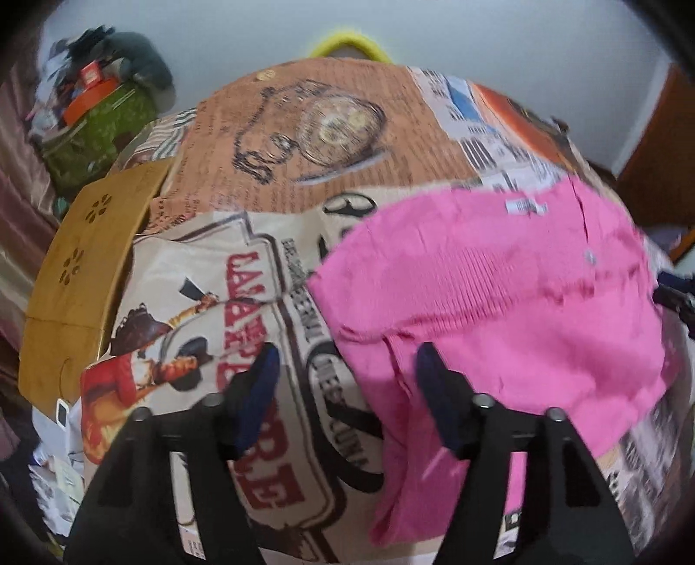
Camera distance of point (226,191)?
Approximately 28.5 centimeters.
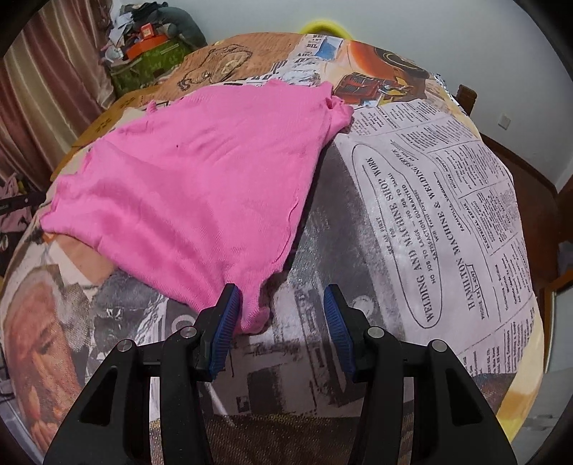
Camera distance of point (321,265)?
Approximately 12.6 centimeters.
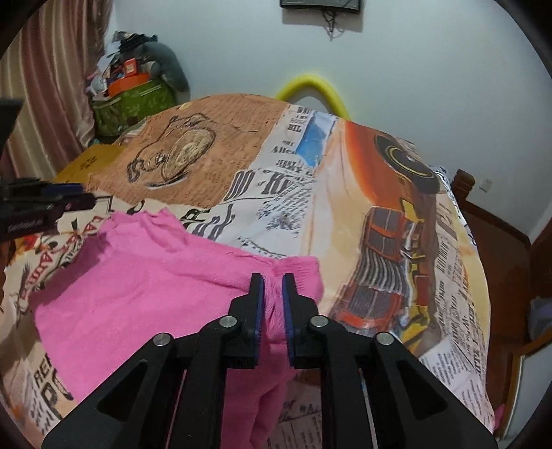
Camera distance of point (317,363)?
Approximately 6.4 centimeters.
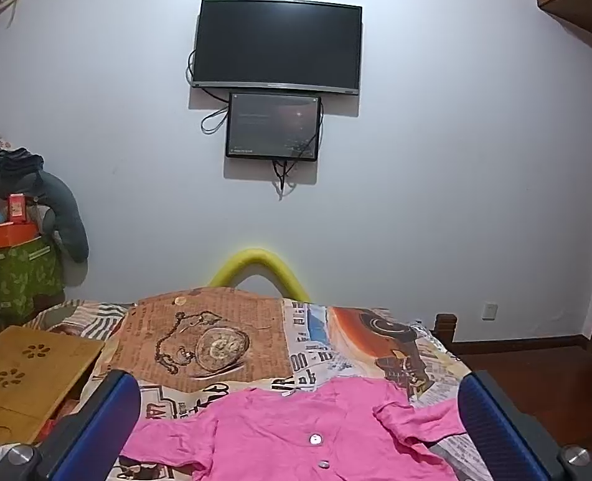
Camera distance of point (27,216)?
Approximately 140.5 centimeters.
